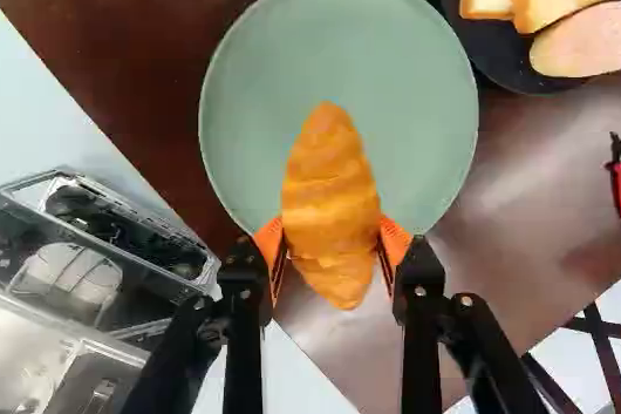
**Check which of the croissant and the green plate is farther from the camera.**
the green plate

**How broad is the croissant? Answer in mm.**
59 mm

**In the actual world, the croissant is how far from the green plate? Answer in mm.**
170 mm

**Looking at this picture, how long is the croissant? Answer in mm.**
116 mm

